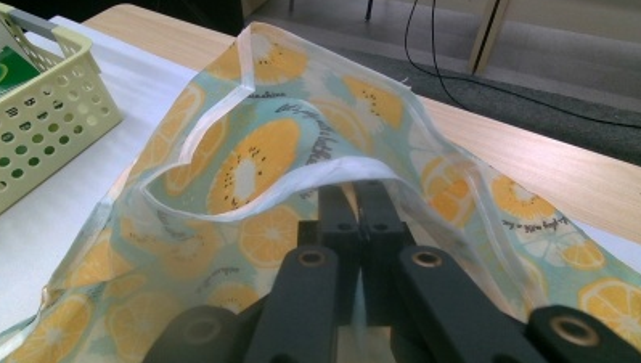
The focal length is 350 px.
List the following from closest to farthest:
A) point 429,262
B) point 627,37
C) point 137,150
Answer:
point 429,262 < point 137,150 < point 627,37

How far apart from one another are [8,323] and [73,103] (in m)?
0.18

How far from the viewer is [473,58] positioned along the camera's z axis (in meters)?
1.35

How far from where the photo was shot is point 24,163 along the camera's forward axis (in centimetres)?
29.0

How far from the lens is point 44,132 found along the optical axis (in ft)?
0.96

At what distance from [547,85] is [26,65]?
153.6 centimetres

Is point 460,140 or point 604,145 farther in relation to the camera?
point 604,145

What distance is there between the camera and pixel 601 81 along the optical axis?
1316 mm

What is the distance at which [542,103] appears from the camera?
126.9 centimetres

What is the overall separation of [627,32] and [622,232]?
1.19m

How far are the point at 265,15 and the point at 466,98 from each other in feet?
3.63

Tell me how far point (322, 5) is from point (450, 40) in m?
0.69

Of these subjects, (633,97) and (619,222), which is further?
(633,97)

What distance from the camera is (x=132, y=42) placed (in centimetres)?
48.2

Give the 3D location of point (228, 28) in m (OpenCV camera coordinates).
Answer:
(-0.350, -0.586, 1.324)

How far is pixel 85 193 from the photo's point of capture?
30.2 centimetres

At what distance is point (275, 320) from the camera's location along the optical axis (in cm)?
5.4

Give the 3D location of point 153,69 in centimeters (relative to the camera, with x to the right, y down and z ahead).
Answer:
(-19.8, -13.3, 41.0)

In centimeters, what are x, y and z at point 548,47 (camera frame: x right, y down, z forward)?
(95.1, -56.0, 145.7)

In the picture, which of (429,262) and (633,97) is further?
(633,97)

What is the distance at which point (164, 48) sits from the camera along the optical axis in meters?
0.47

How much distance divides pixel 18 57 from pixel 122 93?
97 millimetres

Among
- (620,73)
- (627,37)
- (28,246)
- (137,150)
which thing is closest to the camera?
(28,246)
